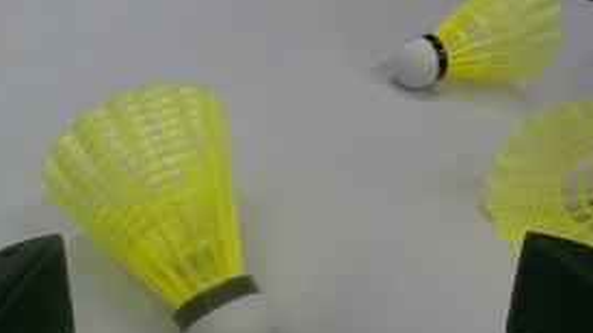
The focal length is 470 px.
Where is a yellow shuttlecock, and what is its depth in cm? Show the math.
Location: (496, 42)
Endpoints: (456, 12), (508, 78)
Apparent span = √((508 − 456)² + (78 − 12)²) = 84 px
Actual span ≈ 4.8 cm
Distance = focal length × actual span ÷ apparent span = 470 × 4.8 ÷ 84 = 26.9 cm
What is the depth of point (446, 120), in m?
0.26
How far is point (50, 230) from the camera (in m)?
0.17
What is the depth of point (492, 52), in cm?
25.6
